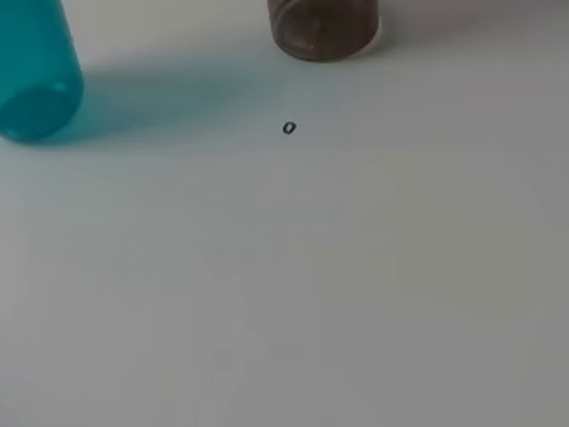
Query: How much more depth does the point at 107,36 have than the point at 446,400 (centimetres)? Leave out the unit.
Result: 18.2
Query: Looking at this photo, what's the depth of the point at 340,50 (centimetres)? Leave out the unit.
Result: 57.4
Query: does the camera sit more than 100 cm from the point at 273,275
Write 1 for yes and 0 for no.
Result: 0
